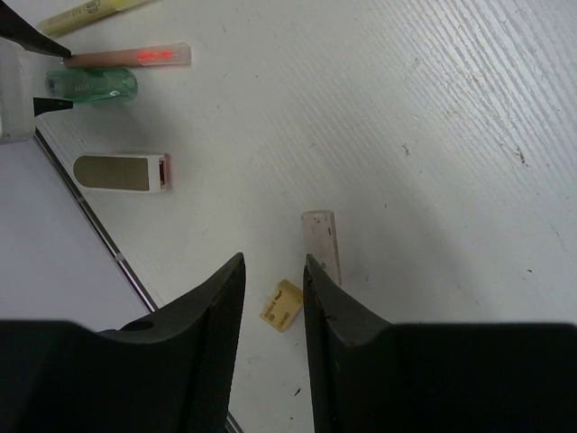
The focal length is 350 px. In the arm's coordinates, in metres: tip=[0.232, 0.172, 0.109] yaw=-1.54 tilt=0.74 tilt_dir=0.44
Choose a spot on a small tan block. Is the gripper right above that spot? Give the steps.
Small tan block: at (279, 311)
Spot straight below the gripper: (326, 219)
Error right in the picture ≈ -0.032 m
Error up in the picture ≈ -0.071 m
Picture right, in the arm's axes = (cos(yaw), sin(yaw)) = (cos(-1.54), sin(-1.54)) = (0.031, -1.000)
Picture up, in the arm's axes = (-sin(yaw), cos(yaw)) = (1.000, 0.031)
Move = error right × picture right + error up × picture up = -0.032 × (0.031, -1.000) + (-0.071) × (1.000, 0.031) = (-0.072, 0.030) m
Goal = tip + move = (0.232, 0.172) + (-0.072, 0.030) = (0.160, 0.202) m
Length of the move = √((-0.072)² + 0.030²) = 0.078 m
Lined up (within 0.02 m)? 0.078 ≥ 0.02, so no
